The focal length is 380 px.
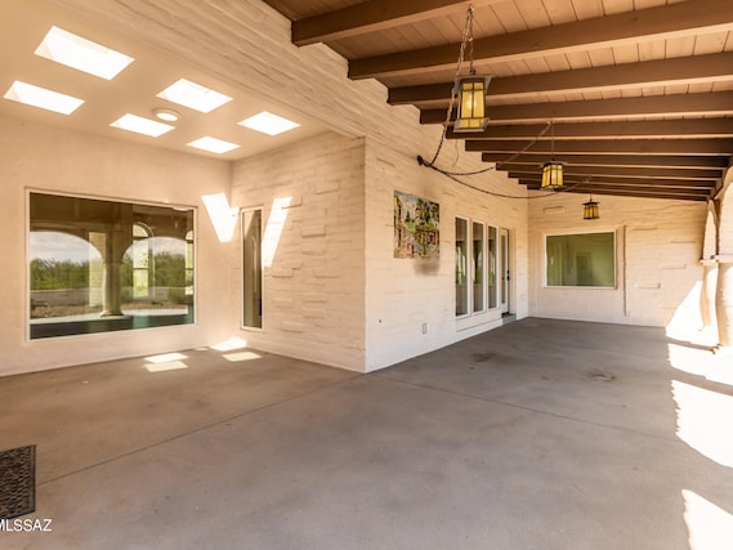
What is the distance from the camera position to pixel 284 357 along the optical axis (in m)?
5.62

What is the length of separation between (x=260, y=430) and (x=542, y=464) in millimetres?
2092

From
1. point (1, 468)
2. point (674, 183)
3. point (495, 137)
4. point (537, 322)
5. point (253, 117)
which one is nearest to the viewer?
point (1, 468)

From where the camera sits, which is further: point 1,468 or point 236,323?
point 236,323

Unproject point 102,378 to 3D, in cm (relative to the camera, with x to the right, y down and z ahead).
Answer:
(-321, 125, 447)

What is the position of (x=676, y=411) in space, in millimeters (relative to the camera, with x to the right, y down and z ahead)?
(2856, 1260, 3585)

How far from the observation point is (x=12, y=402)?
3587 millimetres

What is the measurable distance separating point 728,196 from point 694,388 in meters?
3.31

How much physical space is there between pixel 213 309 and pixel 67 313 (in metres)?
2.03

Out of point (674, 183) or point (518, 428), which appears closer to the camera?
point (518, 428)

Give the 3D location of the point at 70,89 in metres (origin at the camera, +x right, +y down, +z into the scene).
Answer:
(-3.11, -1.95, 3.86)

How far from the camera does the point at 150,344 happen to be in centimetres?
575

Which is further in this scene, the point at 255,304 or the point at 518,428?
the point at 255,304

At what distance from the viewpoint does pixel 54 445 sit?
2.73 meters

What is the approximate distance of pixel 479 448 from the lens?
279cm

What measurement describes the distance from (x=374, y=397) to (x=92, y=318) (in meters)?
4.33

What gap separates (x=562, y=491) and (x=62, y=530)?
270cm

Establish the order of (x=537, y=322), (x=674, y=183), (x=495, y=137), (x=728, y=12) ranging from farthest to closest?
(x=537, y=322), (x=674, y=183), (x=495, y=137), (x=728, y=12)

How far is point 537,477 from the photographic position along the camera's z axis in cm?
241

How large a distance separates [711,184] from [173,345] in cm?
999

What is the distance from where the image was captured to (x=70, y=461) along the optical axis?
2.49 m

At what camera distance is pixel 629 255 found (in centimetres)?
883

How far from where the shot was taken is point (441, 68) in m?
3.89
